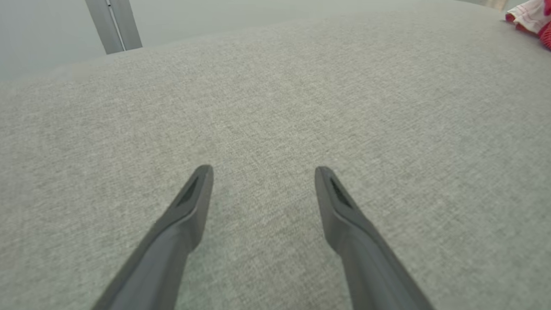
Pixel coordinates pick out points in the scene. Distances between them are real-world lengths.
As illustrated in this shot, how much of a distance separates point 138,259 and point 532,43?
1.435 ft

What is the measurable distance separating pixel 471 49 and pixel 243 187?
27.9cm

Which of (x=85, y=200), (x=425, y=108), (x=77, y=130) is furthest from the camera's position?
(x=425, y=108)

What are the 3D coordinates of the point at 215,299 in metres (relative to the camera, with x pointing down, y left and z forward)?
(0.050, 0.020, 0.084)

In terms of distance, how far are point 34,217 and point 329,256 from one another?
125 mm

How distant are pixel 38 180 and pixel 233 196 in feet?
0.32

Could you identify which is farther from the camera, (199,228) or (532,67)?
(532,67)

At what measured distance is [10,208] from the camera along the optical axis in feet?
0.33

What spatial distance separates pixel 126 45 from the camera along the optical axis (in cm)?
50.6

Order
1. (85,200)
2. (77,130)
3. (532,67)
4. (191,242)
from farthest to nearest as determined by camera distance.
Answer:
(532,67) → (77,130) → (85,200) → (191,242)

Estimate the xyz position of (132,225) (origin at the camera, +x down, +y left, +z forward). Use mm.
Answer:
(29, 59, 100)

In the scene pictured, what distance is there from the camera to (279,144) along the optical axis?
140 mm

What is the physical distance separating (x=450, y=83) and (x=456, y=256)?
14.8cm

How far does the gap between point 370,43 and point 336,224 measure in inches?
9.07

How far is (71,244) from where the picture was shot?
0.301ft

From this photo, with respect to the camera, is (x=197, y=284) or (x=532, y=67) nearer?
(x=197, y=284)

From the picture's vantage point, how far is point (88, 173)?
11.8 cm

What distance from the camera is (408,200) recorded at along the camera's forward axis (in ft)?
0.39

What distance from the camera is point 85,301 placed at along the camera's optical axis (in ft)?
0.26

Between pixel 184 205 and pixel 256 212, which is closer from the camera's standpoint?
pixel 184 205

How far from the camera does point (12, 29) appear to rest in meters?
0.39

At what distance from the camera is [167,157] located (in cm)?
12.8

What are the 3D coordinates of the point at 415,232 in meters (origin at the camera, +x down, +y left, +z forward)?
(0.032, -0.058, 0.109)
